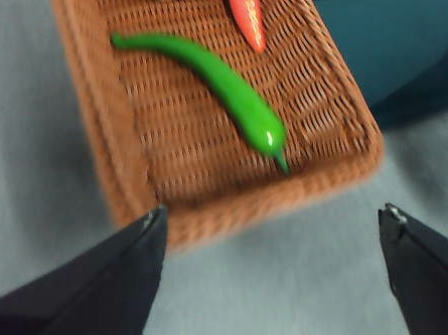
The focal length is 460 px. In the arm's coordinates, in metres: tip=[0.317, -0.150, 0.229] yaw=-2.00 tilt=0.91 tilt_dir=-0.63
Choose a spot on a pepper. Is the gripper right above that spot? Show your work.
Pepper: at (231, 91)
Going straight down, the gripper lands at: (200, 324)
Error right in the image ≈ 0.005 m
Error up in the image ≈ 0.159 m
Image right, in the arm's axes = (cos(yaw), sin(yaw)) = (cos(-2.00), sin(-2.00)) = (-0.416, -0.909)
Image up, in the arm's axes = (-sin(yaw), cos(yaw)) = (0.909, -0.416)
Move = error right × image right + error up × image up = 0.005 × (-0.416, -0.909) + 0.159 × (0.909, -0.416) = (0.142, -0.071) m
Goal = tip + move = (0.317, -0.150) + (0.142, -0.071) = (0.459, -0.221) m
Length of the move = √(0.142² + (-0.071)²) = 0.159 m
Lined up (within 0.02 m)? 0.159 ≥ 0.02, so no
